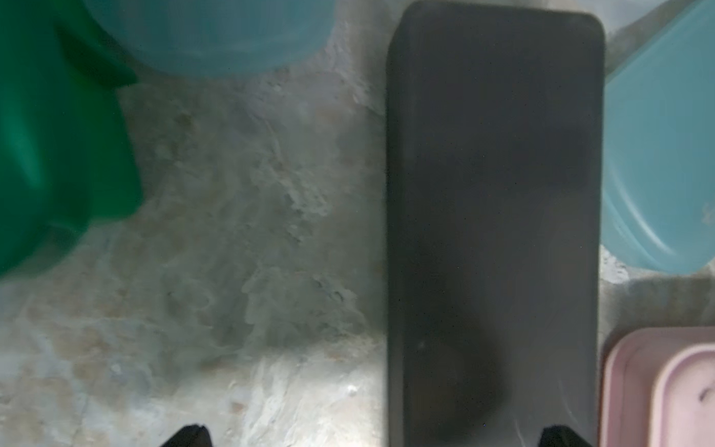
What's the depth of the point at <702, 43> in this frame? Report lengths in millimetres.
~133 millimeters

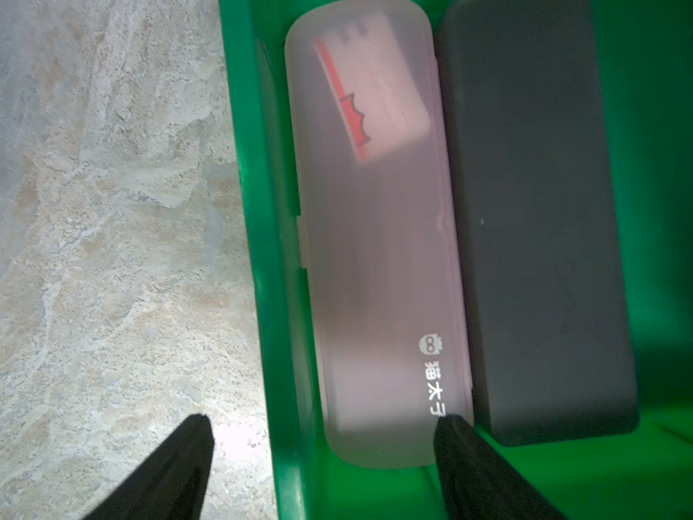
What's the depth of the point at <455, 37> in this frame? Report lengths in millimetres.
~140 millimeters

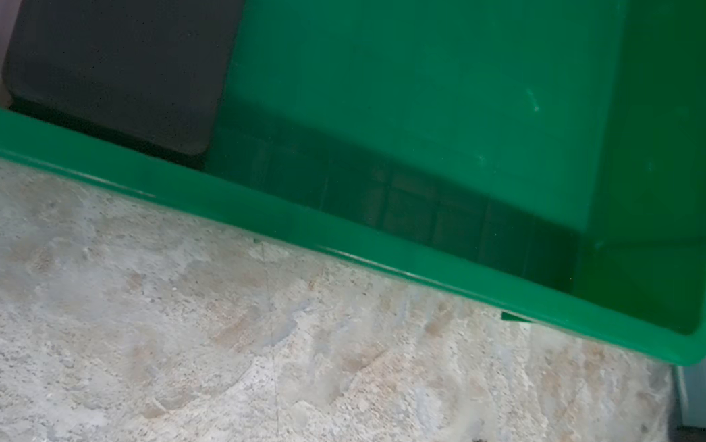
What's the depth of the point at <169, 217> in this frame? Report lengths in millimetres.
~178 millimeters

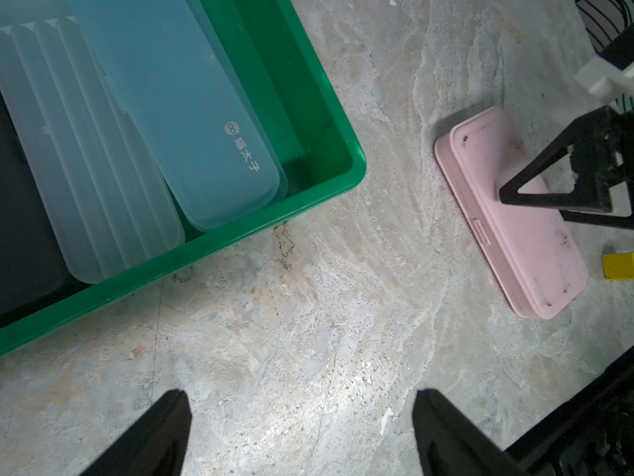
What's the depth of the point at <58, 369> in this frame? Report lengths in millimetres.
~180 millimeters

